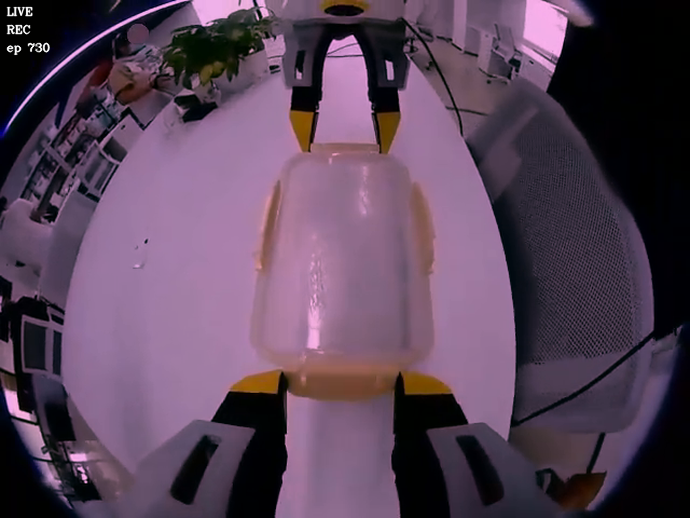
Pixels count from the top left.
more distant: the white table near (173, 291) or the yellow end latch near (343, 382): The white table.
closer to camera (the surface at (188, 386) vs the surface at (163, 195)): The surface at (188, 386).
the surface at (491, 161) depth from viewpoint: 28.6 cm.
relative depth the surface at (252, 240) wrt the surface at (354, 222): 10.1 cm.
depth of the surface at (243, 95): 48.1 cm.
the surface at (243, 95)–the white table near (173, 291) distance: 58.0 cm.
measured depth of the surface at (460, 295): 22.0 cm.
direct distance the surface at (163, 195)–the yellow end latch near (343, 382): 49.9 cm.
